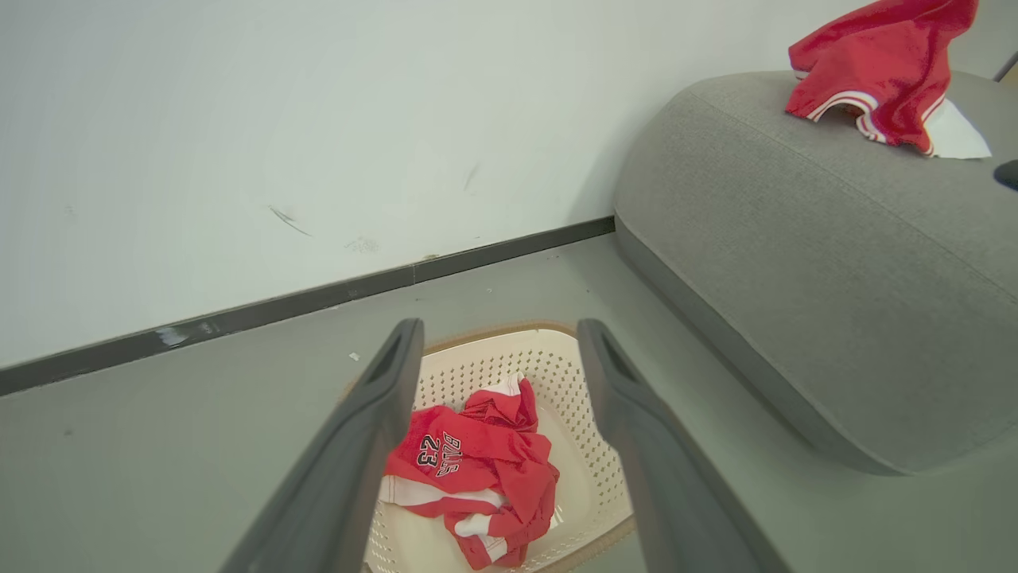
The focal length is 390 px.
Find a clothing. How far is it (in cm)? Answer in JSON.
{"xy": [472, 474], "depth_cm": 43.4}
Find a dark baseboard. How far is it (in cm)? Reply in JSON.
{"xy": [143, 344], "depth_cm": 52.8}
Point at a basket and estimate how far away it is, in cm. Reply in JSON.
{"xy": [531, 348], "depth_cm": 48.0}
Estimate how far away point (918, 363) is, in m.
0.365
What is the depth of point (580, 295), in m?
0.715
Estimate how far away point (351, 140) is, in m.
0.472
